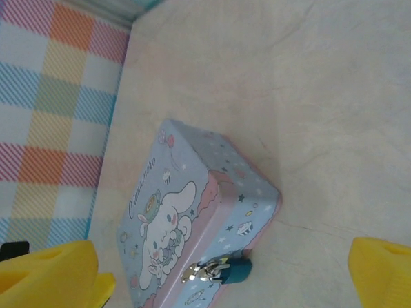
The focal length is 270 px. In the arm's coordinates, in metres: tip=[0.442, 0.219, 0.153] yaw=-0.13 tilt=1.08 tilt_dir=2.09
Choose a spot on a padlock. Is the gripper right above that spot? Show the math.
Padlock: pixel (238, 271)
Spot straight below the gripper: (376, 245)
Gap right in the image ≈ -0.118 m
Gap up in the image ≈ -0.022 m
Image right, in the arm's axes = (cos(yaw), sin(yaw)) = (cos(-0.13), sin(-0.13)) = (0.992, -0.130)
Image up, in the arm's axes = (-sin(yaw), cos(yaw)) = (0.130, 0.992)
Move = gap right × image right + gap up × image up = -0.118 × (0.992, -0.130) + (-0.022) × (0.130, 0.992) = (-0.120, -0.006) m
Goal = tip + move = (0.442, 0.219) + (-0.120, -0.006) = (0.322, 0.213) m
Distance to move = √((-0.120)² + (-0.006)²) = 0.120 m
Lined up (within 0.02 m)? 0.120 ≥ 0.02, so no
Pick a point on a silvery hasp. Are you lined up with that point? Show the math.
Silvery hasp: pixel (205, 271)
Spot straight below the gripper: (376, 245)
Gap right in the image ≈ -0.127 m
Gap up in the image ≈ -0.022 m
Image right, in the arm's axes = (cos(yaw), sin(yaw)) = (cos(-0.13), sin(-0.13)) = (0.992, -0.130)
Image up, in the arm's axes = (-sin(yaw), cos(yaw)) = (0.130, 0.992)
Move = gap right × image right + gap up × image up = -0.127 × (0.992, -0.130) + (-0.022) × (0.130, 0.992) = (-0.129, -0.005) m
Goal = tip + move = (0.442, 0.219) + (-0.129, -0.005) = (0.313, 0.214) m
Distance to move = √((-0.129)² + (-0.005)²) = 0.129 m
Lined up (within 0.02 m)? 0.129 ≥ 0.02, so no
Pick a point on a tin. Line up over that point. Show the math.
Tin: pixel (245, 198)
Spot straight below the gripper: (376, 245)
Gap right in the image ≈ -0.074 m
Gap up in the image ≈ 0.036 m
Image right, in the arm's axes = (cos(yaw), sin(yaw)) = (cos(-0.13), sin(-0.13)) = (0.992, -0.130)
Image up, in the arm's axes = (-sin(yaw), cos(yaw)) = (0.130, 0.992)
Move = gap right × image right + gap up × image up = -0.074 × (0.992, -0.130) + 0.036 × (0.130, 0.992) = (-0.069, 0.045) m
Goal = tip + move = (0.442, 0.219) + (-0.069, 0.045) = (0.373, 0.264) m
Distance to move = √((-0.069)² + 0.045²) = 0.082 m
Lined up before moving (within 0.02 m)? 0.082 ≥ 0.02, so no
